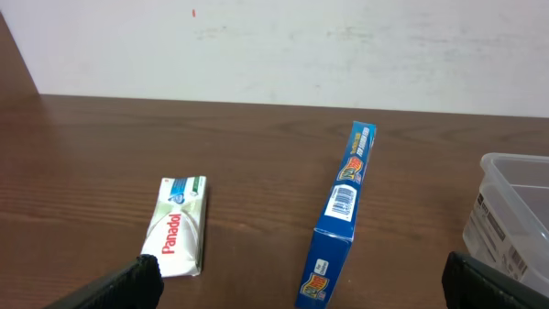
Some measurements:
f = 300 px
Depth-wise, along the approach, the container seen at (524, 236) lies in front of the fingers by 0.105 meters.
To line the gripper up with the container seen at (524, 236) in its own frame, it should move 0.174 meters right and 0.075 meters down.
